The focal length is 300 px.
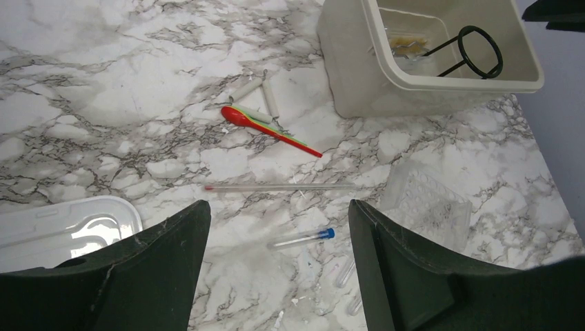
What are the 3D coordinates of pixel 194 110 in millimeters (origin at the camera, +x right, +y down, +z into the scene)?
(-123, -71, 364)

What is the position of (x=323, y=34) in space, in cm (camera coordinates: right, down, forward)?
(4.3, -20.1, 44.5)

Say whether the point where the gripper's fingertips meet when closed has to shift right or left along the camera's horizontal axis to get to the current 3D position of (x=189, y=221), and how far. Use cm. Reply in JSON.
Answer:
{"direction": "left", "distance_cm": 3.4}

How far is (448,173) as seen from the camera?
50.4 cm

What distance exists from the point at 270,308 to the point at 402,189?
0.852 ft

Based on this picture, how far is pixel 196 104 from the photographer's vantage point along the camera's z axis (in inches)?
14.47

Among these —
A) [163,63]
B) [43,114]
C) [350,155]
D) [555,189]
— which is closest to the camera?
[43,114]

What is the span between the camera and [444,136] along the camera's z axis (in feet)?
1.72

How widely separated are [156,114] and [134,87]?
41 millimetres

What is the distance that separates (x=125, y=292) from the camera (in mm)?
71

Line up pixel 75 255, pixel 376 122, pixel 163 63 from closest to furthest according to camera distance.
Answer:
pixel 75 255, pixel 163 63, pixel 376 122

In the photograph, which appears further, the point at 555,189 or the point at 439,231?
the point at 555,189

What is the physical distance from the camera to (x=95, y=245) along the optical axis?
0.913 ft

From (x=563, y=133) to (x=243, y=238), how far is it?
0.70 metres

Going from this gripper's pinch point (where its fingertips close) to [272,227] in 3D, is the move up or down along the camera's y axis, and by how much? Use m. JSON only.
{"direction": "down", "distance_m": 0.052}

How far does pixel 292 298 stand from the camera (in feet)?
1.15

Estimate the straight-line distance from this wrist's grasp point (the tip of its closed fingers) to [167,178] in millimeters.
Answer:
228

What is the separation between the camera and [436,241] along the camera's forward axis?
0.46 metres

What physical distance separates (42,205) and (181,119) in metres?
0.16

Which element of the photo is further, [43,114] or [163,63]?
[163,63]

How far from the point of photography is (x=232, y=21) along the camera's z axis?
0.42 meters

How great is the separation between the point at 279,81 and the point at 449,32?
34.4 centimetres

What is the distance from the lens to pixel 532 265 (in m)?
0.53

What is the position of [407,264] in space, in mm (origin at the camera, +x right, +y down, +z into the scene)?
(29, 25, 77)

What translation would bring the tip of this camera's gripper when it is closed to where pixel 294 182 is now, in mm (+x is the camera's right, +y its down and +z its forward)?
(6, -1, 242)

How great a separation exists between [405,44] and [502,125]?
0.28 m
